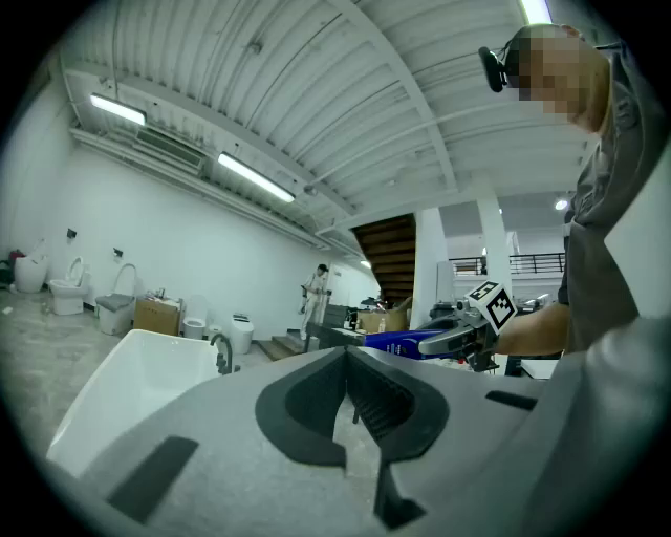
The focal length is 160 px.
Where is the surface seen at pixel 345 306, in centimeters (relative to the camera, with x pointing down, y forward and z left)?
(62.8, 245.2, -12.3)

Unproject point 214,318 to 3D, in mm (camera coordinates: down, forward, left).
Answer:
(929, 2366, 2234)

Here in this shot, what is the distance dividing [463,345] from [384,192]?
7.886ft

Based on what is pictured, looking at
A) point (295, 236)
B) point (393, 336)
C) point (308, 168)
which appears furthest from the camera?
point (295, 236)

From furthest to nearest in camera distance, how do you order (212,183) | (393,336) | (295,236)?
(295,236)
(212,183)
(393,336)

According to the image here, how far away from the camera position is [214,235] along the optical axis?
2466 millimetres

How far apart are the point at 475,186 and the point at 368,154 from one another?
52.79 inches

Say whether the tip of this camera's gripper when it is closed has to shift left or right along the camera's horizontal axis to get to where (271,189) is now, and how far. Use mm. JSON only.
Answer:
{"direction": "left", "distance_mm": 951}

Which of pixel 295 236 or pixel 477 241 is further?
pixel 477 241

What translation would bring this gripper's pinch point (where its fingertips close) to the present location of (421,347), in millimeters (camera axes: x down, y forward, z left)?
(74, 107, -125)

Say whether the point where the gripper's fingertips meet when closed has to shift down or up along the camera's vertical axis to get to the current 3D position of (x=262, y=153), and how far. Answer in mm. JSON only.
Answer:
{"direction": "up", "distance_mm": 1438}

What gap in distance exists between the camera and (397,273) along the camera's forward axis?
3.299 meters

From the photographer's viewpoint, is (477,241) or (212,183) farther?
(477,241)

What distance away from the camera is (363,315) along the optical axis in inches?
76.04

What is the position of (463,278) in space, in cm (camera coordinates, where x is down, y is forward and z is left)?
(45.1, 532.5, -504.2)

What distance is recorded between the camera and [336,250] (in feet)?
14.868

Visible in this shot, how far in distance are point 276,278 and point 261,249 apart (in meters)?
0.708

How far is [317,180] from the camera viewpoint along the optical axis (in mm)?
1865

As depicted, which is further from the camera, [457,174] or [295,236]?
[295,236]

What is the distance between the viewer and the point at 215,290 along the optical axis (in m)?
2.436

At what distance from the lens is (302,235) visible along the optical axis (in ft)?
11.070

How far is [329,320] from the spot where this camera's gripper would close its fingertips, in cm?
259.6

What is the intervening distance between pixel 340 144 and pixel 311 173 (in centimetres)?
67.2

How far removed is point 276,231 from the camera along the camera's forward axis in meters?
3.386

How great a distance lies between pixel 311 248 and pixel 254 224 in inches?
61.08

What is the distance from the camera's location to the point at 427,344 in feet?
0.698

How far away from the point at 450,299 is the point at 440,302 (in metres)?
0.904
